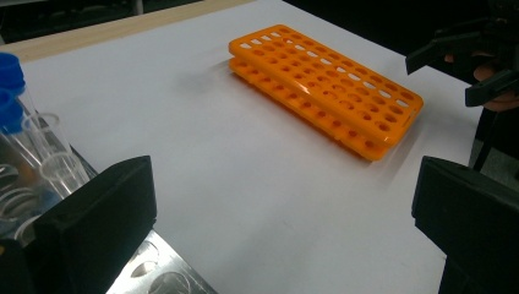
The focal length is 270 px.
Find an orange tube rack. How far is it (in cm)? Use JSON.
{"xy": [358, 105], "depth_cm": 30.3}
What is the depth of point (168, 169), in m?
0.259
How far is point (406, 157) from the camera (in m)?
0.332
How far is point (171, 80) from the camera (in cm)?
35.5
